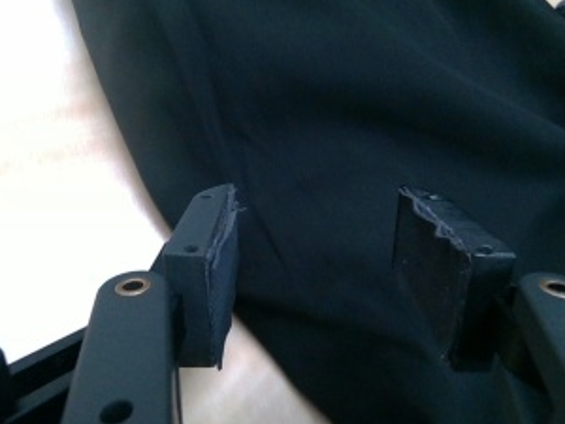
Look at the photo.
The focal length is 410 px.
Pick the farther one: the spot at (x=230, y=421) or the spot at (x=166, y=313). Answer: It's the spot at (x=230, y=421).
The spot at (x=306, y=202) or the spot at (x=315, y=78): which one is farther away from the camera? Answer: It's the spot at (x=315, y=78).
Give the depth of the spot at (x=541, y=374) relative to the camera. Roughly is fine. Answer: 6 cm, roughly.
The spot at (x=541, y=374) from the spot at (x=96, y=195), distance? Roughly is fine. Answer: 12 cm
